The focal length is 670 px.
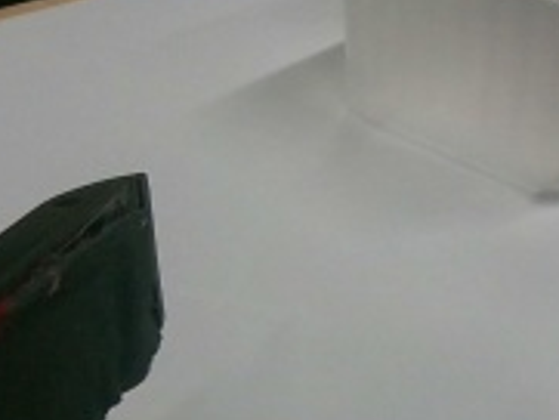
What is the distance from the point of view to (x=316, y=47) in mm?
406

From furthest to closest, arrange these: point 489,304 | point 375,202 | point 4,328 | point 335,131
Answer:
point 335,131, point 375,202, point 489,304, point 4,328

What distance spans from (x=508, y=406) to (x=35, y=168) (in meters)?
0.22

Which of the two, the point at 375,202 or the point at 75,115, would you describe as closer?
the point at 375,202

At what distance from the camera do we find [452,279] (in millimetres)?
247

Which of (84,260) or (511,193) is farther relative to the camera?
(511,193)

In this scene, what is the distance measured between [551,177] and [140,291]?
0.761 ft

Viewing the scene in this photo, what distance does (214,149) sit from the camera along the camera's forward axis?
0.32 metres

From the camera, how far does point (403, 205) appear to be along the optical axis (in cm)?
28.4

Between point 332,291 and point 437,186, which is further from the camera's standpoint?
point 437,186

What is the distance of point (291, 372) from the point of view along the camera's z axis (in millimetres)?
219

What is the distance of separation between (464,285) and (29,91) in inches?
9.54

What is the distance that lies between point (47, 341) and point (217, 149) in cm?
25.2

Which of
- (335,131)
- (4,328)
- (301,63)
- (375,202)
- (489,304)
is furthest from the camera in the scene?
(301,63)

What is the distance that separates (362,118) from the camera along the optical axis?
1.110ft

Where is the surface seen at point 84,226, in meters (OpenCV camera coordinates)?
(-0.020, 0.002, 0.078)

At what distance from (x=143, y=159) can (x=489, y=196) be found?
0.15 meters

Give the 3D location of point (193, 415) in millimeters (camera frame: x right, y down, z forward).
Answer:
(-24, 60, 209)

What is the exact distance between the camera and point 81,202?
3.31 inches

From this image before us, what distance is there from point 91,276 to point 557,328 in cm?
19.3

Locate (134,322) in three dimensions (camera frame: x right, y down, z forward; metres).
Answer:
(-0.017, 0.013, 0.086)

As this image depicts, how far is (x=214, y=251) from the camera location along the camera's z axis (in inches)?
10.43

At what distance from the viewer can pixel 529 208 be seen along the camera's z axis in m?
0.28
